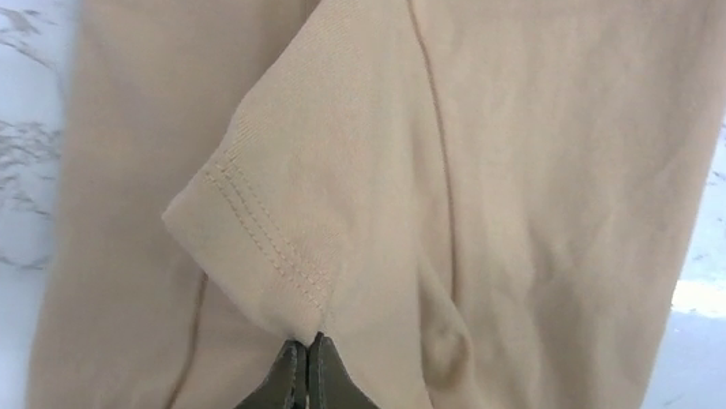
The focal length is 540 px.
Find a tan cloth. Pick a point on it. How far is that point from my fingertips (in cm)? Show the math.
Where the fingertips would meet: at (308, 351), depth: about 14.9 cm
Tan cloth: at (435, 160), depth: about 19.9 cm
Ahead = object depth - fingertip depth = 19.9 - 14.9 = 5.0 cm
Right of the fingertips: about 4.7 cm
Down from the fingertips: about -6.5 cm
Total distance = sqrt(ahead^2 + right^2 + down^2) = sqrt(5.0^2 + 4.7^2 + (-6.5)^2) = 9.5 cm
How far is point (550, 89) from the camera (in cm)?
19.9
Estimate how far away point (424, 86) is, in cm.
18.9
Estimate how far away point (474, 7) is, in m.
0.19
